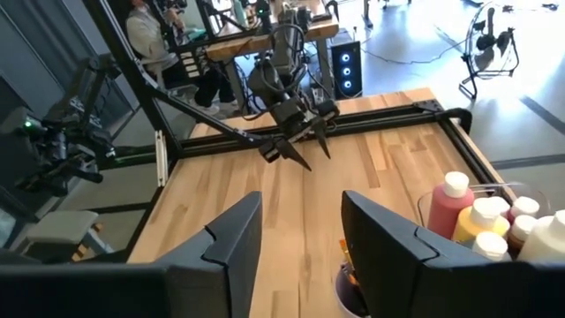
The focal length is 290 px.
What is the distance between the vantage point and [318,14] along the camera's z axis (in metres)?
1.694

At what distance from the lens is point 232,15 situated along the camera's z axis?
1867 mm

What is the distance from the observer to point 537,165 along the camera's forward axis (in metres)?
1.592

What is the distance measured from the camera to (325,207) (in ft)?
1.965

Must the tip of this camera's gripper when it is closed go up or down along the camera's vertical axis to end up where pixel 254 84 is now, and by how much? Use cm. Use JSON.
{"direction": "up", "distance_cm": 16.5}

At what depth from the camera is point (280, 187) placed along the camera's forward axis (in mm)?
673

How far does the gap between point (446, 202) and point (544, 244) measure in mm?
105

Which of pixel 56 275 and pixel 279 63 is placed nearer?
pixel 56 275

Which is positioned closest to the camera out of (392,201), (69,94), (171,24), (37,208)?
(392,201)

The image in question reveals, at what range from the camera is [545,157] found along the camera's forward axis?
161.7 centimetres

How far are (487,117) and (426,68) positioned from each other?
34.49 inches

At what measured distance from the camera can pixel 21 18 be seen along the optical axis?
2.332m

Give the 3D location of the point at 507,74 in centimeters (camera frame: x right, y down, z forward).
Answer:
(183.0, -67.1, 229.2)

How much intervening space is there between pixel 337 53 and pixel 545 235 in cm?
223.1

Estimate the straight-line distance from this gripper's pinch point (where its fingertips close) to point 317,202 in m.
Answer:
0.516

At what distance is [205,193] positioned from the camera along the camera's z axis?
28.22 inches

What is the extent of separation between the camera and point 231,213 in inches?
3.30

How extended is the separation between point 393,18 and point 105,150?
4065 mm

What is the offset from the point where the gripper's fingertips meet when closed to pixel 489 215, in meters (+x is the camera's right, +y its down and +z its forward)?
(0.233, 0.048, 0.222)

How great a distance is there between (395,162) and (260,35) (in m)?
1.277

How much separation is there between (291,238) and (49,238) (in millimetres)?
581

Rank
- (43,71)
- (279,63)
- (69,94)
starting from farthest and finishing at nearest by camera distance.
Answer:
(43,71) → (69,94) → (279,63)

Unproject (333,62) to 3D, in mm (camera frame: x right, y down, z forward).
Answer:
(435, -791, 2375)

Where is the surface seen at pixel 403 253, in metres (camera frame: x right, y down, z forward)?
(0.028, 0.022, 0.064)

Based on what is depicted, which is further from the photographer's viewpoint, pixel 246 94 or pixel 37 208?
pixel 37 208

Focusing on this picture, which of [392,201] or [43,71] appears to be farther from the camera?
[43,71]

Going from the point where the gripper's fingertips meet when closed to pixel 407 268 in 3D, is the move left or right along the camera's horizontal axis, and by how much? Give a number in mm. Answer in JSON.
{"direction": "right", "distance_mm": 18}
